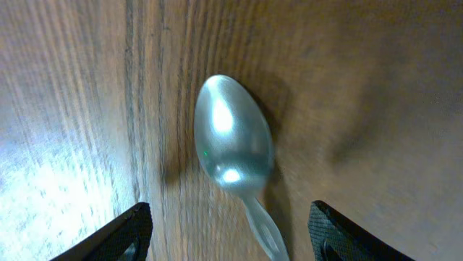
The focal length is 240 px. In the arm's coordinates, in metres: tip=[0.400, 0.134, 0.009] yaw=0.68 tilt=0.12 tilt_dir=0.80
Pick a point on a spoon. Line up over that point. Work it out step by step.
Spoon: pixel (234, 142)
Going straight down, the gripper lands at: (226, 189)
Offset right in the image ≈ 0.002 m
Offset up in the image ≈ 0.029 m
Image right, in the arm's axes = (cos(yaw), sin(yaw)) = (cos(0.68), sin(0.68)) = (0.778, 0.629)
Image up, in the arm's axes = (-sin(yaw), cos(yaw)) = (-0.629, 0.778)
Move = offset right × image right + offset up × image up = 0.002 × (0.778, 0.629) + 0.029 × (-0.629, 0.778) = (-0.017, 0.024) m
Goal = tip + move = (0.400, 0.134) + (-0.017, 0.024) = (0.383, 0.158) m
Length of the move = √((-0.017)² + 0.024²) = 0.029 m
Lined up before the move (within 0.02 m)? 0.029 ≥ 0.02, so no
